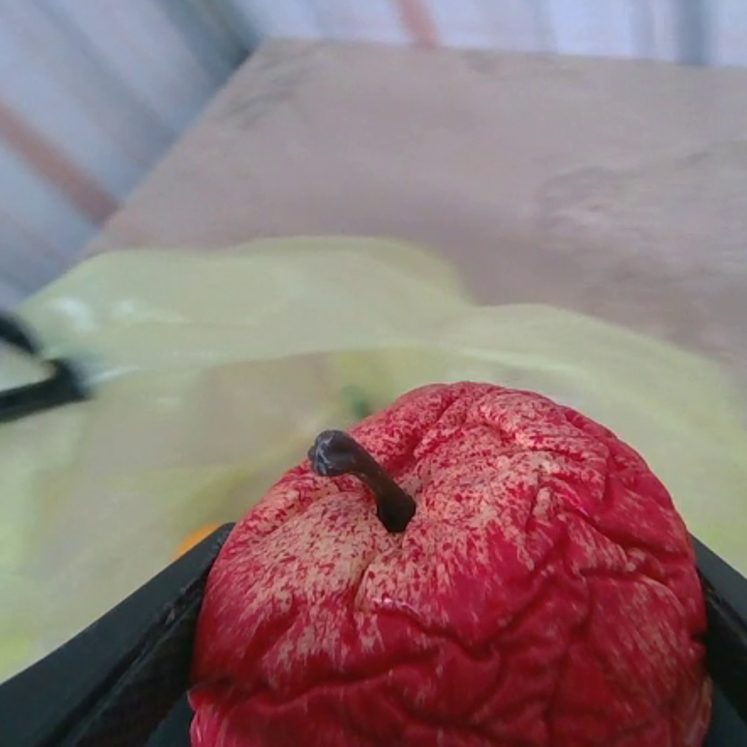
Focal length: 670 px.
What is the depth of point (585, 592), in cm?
6.8
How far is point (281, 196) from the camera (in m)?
0.610
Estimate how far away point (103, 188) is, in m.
0.749
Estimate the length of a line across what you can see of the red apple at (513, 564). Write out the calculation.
True size ≈ 5.5 cm
Opposite edges: (213, 564), (693, 564)
Apparent size = 693 - 213 = 480 px
